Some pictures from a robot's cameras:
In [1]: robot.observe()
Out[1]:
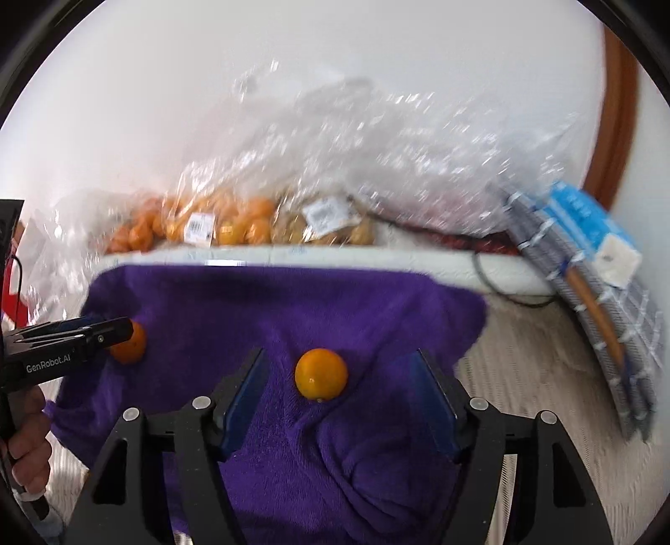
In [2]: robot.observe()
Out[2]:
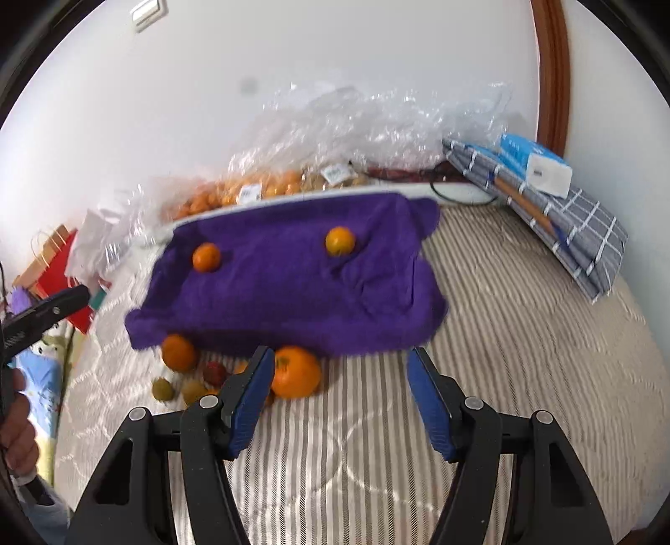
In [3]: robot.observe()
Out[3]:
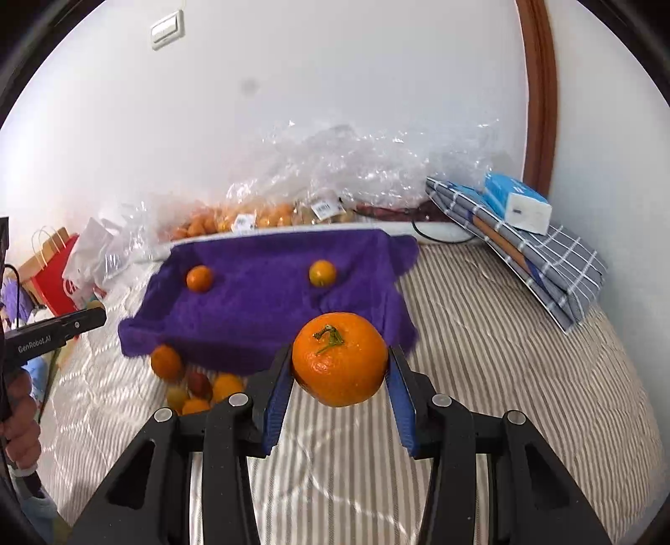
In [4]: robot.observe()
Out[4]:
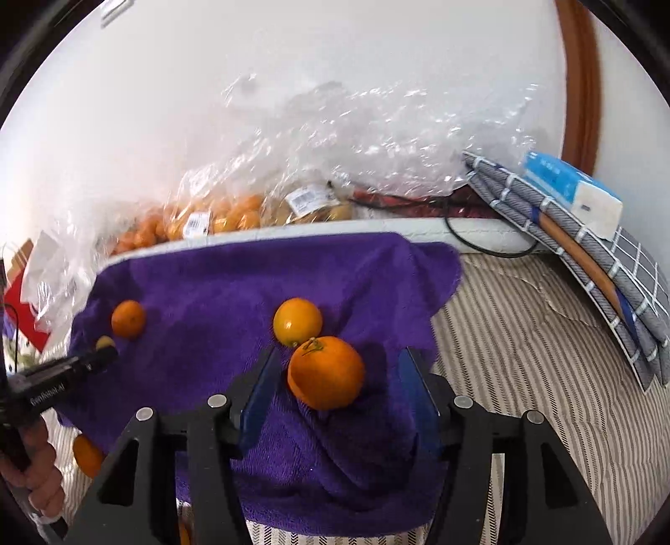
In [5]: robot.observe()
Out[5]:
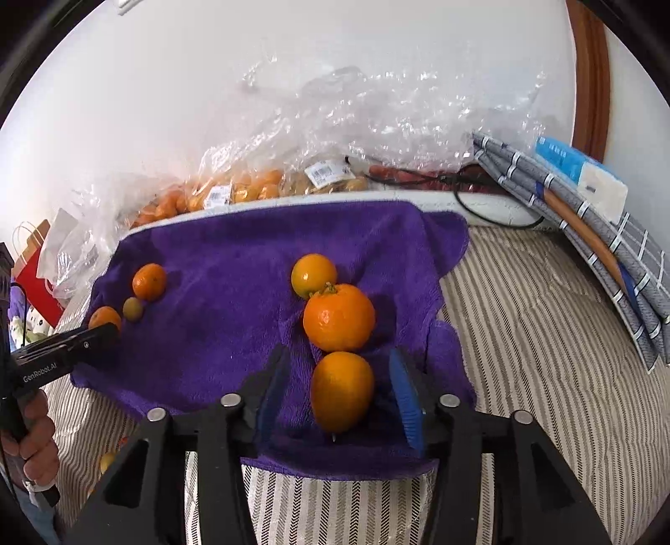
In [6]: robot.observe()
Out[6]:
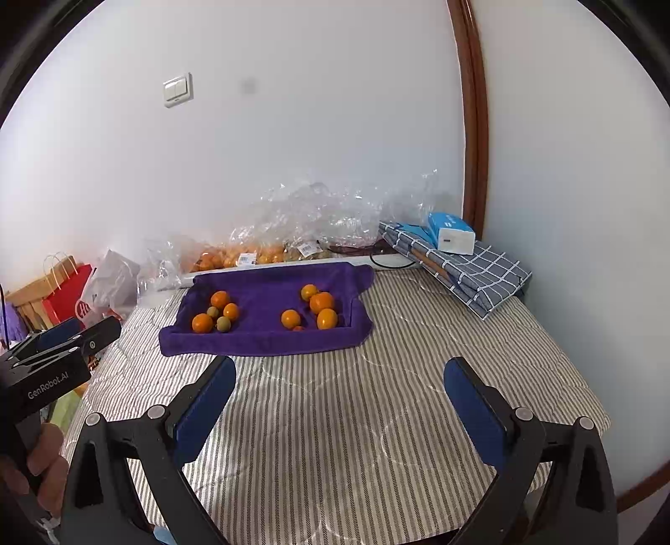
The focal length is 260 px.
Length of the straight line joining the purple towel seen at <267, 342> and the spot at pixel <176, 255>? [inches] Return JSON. {"value_in": 13.8}
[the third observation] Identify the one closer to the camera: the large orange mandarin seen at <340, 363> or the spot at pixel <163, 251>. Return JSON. {"value": "large orange mandarin seen at <340, 363>"}
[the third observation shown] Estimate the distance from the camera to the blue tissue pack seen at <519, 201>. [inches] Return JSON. {"value_in": 12.3}
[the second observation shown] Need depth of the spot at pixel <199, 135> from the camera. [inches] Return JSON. {"value_in": 16.3}
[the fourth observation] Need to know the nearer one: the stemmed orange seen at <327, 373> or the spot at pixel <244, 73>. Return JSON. {"value": "stemmed orange seen at <327, 373>"}
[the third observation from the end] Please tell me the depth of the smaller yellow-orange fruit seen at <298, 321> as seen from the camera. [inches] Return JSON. {"value_in": 6.4}
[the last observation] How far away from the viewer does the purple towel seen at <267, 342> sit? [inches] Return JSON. {"value_in": 14.7}
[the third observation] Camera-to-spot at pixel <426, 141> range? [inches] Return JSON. {"value_in": 16.3}
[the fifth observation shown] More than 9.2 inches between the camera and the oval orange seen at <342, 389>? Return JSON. {"value": false}
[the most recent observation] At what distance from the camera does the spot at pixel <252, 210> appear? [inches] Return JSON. {"value_in": 25.4}
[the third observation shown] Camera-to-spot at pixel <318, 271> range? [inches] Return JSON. {"value_in": 12.2}
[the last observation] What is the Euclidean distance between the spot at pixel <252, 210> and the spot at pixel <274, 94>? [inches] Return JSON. {"value_in": 12.6}
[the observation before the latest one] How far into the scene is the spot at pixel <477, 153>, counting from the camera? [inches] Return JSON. {"value_in": 9.2}
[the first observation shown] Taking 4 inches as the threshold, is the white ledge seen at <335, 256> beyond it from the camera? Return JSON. {"value": true}
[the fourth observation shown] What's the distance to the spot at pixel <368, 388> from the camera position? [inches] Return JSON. {"value_in": 5.8}
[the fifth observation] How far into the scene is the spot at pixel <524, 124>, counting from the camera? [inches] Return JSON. {"value_in": 10.3}
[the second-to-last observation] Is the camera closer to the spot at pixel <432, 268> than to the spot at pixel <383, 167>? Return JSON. {"value": true}
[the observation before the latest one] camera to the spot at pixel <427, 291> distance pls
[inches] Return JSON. {"value_in": 5.8}
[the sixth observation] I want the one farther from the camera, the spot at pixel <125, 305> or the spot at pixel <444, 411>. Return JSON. {"value": "spot at pixel <125, 305>"}
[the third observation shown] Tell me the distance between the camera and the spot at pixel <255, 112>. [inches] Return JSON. {"value_in": 16.2}
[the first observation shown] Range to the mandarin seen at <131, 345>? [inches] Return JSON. {"value_in": 6.6}
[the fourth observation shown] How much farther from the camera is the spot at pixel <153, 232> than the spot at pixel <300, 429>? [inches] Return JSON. {"value_in": 7.8}
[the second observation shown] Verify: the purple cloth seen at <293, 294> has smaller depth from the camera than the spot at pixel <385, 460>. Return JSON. {"value": false}
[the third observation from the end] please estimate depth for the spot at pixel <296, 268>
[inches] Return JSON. {"value_in": 8.9}
